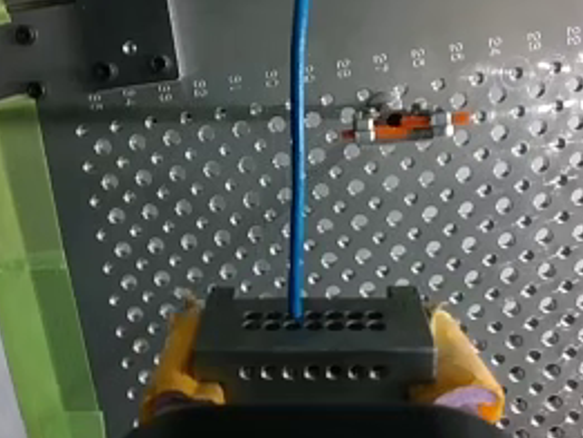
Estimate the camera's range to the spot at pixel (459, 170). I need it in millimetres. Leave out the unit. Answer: 374
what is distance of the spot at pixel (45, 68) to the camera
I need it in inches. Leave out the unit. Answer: 15.0
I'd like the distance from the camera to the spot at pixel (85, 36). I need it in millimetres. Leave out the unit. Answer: 373
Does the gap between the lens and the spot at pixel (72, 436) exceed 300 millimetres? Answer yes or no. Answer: yes
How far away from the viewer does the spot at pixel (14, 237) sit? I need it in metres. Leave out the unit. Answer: 0.401
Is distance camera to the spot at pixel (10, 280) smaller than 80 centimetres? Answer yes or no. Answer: yes
